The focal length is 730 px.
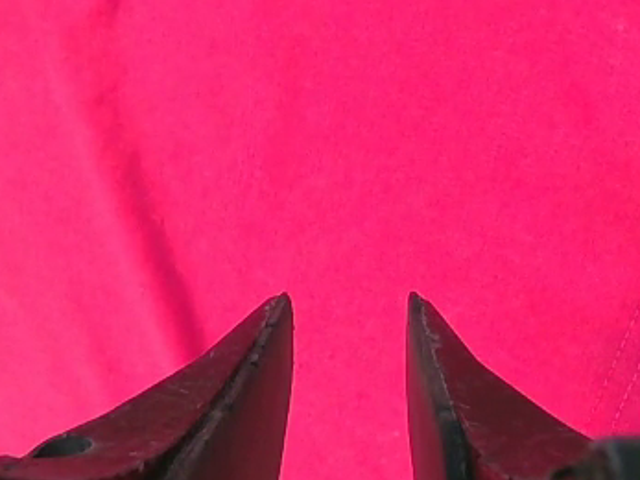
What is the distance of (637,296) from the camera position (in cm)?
19.4

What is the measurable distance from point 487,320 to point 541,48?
3.17 inches

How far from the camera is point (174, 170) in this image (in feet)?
0.853

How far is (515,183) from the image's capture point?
205 mm

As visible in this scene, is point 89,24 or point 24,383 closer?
point 89,24

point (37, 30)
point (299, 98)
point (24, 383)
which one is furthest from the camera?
point (24, 383)

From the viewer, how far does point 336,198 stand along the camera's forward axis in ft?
0.763

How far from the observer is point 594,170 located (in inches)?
7.62

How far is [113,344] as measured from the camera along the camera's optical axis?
29.0 centimetres

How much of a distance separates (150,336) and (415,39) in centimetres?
14.9

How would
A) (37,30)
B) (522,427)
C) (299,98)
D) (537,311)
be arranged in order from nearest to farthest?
(522,427) < (537,311) < (299,98) < (37,30)

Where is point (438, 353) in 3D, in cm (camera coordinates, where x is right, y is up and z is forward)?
(1.8, -1.7, 11.0)

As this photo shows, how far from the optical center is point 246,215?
0.250 metres

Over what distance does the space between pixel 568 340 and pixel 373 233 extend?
6.7cm

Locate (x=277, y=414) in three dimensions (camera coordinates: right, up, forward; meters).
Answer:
(-0.008, -0.033, 0.137)

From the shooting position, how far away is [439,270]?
22.1 cm

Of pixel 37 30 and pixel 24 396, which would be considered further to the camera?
pixel 24 396

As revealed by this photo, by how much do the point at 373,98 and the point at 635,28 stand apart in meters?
0.077

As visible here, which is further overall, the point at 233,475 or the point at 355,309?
the point at 355,309

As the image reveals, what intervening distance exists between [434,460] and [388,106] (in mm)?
144

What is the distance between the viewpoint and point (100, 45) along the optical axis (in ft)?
0.867

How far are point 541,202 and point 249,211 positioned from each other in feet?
0.323

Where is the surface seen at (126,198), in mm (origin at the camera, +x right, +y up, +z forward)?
(-71, 15, 272)
